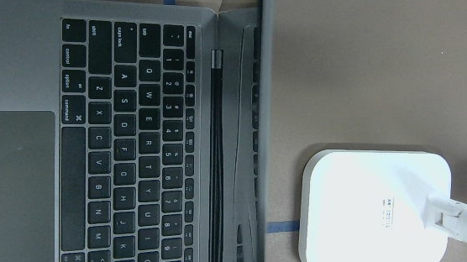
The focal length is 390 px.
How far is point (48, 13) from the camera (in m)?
0.291
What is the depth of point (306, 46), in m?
0.368
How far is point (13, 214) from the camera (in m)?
0.284
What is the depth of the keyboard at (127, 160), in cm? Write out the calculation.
True span ≈ 10.7 cm
Endpoints: (60, 160), (198, 161)
Span in pixels = √((198 − 60)² + (161 − 160)²) = 138 px
Distance from the camera = focal length × true span / span in pixels = 390 × 10.7 / 138 = 30.2 cm
